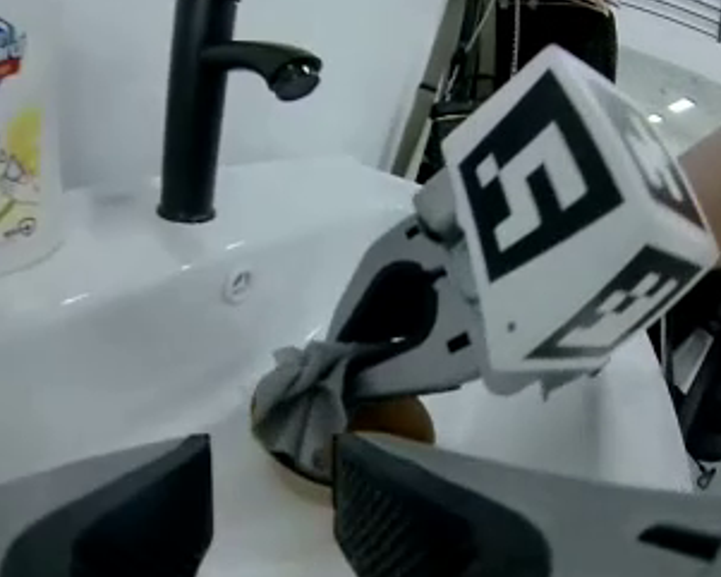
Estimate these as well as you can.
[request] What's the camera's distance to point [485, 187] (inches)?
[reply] Estimated at 5.1 inches.
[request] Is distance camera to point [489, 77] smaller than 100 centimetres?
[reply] yes
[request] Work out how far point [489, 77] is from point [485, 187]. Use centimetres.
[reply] Looks like 66.1 centimetres.
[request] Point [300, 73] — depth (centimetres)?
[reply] That's 15.5 centimetres.
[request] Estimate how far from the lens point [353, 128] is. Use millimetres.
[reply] Around 544 millimetres.
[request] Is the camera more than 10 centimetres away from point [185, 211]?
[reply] yes
